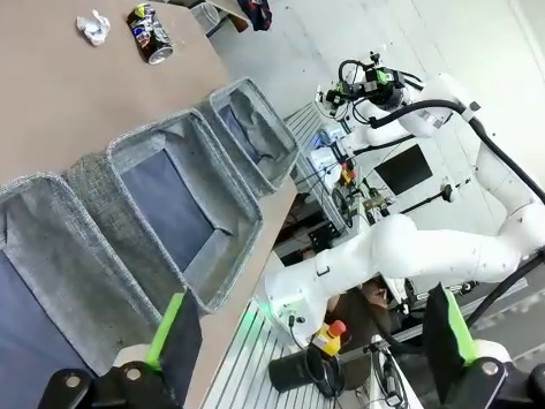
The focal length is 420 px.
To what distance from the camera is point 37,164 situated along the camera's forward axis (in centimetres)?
40.9

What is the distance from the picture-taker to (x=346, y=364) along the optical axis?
1239mm

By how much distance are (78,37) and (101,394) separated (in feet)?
2.00

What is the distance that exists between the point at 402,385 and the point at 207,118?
1086 mm

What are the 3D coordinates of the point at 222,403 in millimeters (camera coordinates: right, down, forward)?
(-94, 372, 717)

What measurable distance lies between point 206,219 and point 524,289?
3605mm

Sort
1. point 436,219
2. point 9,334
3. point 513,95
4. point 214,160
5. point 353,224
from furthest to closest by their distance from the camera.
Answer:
point 436,219 > point 513,95 > point 353,224 > point 214,160 > point 9,334

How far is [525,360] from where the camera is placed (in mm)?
2669

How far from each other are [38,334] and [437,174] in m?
3.60

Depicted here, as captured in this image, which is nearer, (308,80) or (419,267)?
(419,267)

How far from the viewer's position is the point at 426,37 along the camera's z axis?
10.283ft

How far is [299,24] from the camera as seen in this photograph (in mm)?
3371

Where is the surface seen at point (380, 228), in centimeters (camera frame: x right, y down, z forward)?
(24.5, 5.6, 92.4)

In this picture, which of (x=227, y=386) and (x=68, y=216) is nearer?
(x=68, y=216)

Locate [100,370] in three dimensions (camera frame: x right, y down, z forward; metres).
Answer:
(-0.167, 0.161, 0.360)

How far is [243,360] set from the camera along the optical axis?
844 mm

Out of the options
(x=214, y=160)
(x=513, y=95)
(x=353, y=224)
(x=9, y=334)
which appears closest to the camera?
(x=9, y=334)

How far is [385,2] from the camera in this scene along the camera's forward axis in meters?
3.13

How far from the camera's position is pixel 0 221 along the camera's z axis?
12.70 inches

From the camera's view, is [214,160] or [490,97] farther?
[490,97]

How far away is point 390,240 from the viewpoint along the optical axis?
2.816 ft

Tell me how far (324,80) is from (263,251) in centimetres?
295.9

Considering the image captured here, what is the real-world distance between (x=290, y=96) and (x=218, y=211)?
3.08 m
